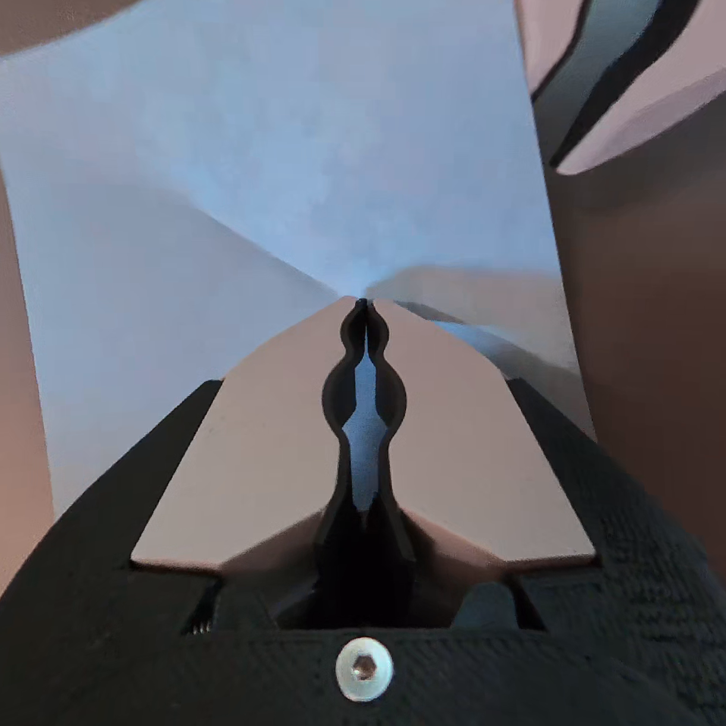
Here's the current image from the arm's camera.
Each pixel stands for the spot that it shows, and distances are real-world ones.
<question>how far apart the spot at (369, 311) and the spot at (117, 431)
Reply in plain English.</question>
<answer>3.2 inches or so.</answer>
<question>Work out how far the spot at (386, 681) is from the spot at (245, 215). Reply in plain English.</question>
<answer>Around 5.3 inches.</answer>
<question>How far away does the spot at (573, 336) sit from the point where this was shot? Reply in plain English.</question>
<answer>Its depth is about 5.9 inches.</answer>
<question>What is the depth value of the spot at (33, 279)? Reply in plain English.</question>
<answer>5.7 inches from the camera.</answer>
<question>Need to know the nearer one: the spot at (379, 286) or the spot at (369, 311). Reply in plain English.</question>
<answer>The spot at (369, 311), I think.</answer>
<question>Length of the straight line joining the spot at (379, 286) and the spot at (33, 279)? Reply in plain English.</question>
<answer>Roughly 4.1 inches.</answer>
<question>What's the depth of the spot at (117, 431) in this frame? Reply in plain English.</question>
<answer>Maybe 5.5 inches.</answer>
